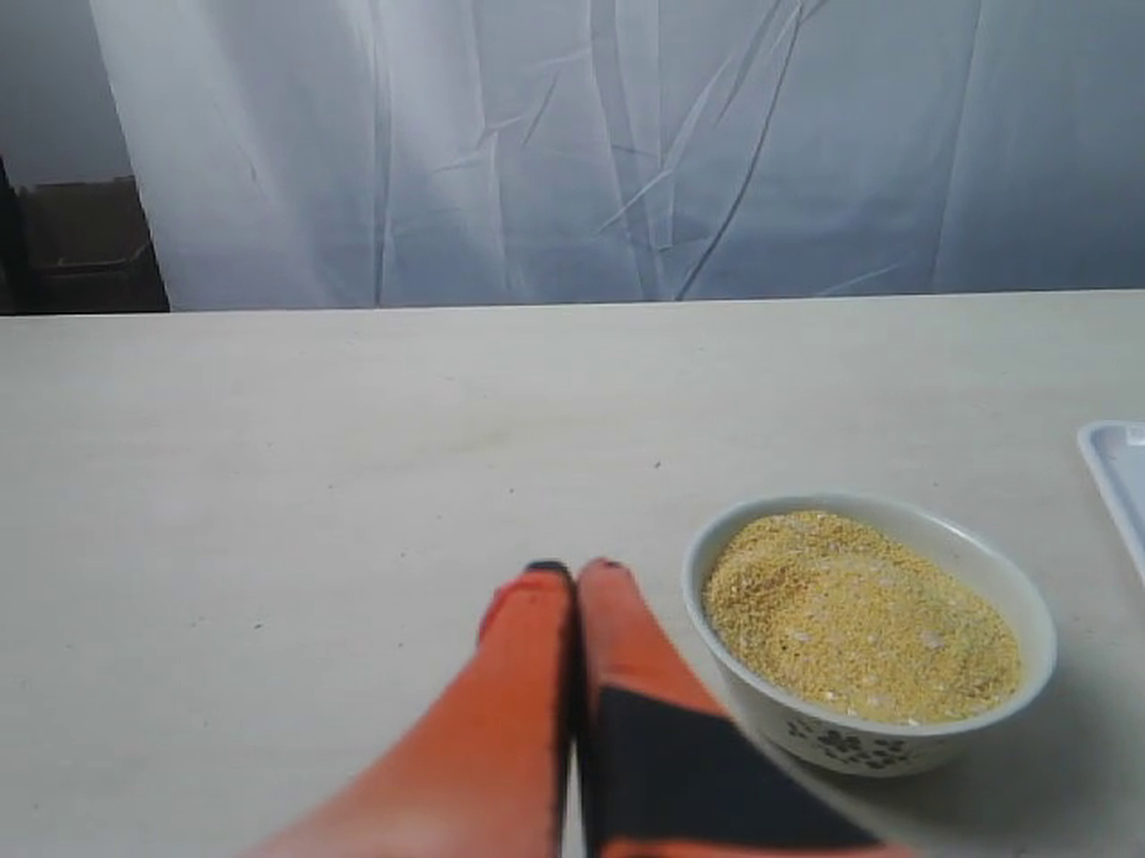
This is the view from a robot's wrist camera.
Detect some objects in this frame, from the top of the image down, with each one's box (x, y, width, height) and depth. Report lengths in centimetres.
white plastic sheet: [91, 0, 1054, 309]; 75.8 cm
white tray: [1079, 422, 66, 159]; 48.9 cm
white bowl: [683, 493, 373, 285]; 27.9 cm
yellow grain: [703, 511, 319, 213]; 32.6 cm

